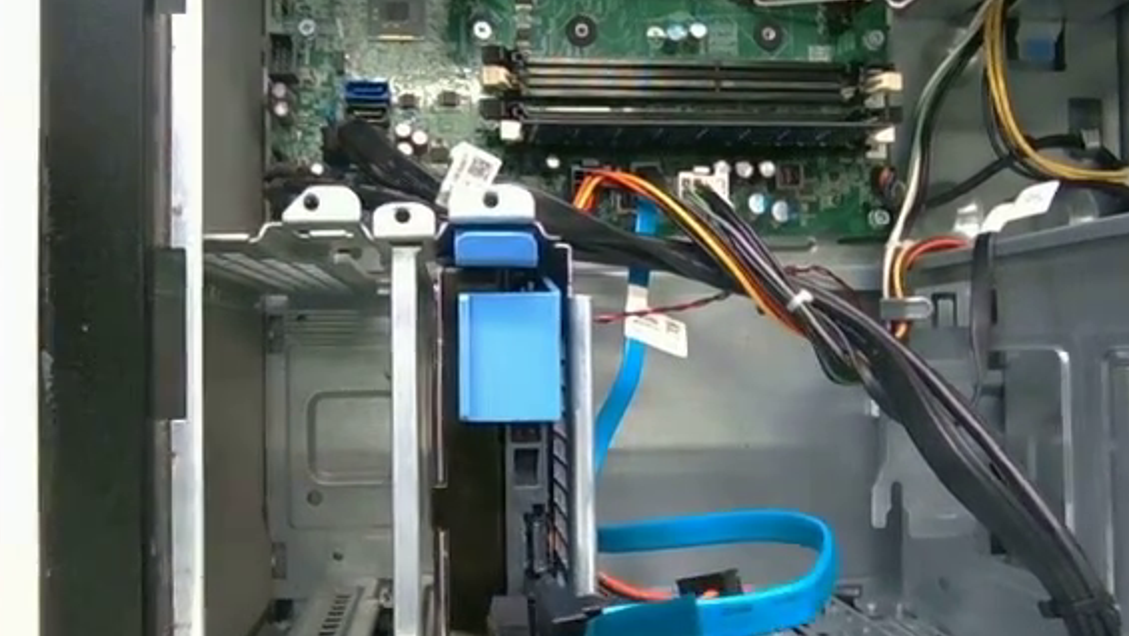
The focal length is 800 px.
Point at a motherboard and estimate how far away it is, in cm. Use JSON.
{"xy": [532, 1], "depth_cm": 30.7}
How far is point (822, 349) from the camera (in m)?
0.254
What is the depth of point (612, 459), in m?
0.322
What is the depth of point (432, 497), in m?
0.165
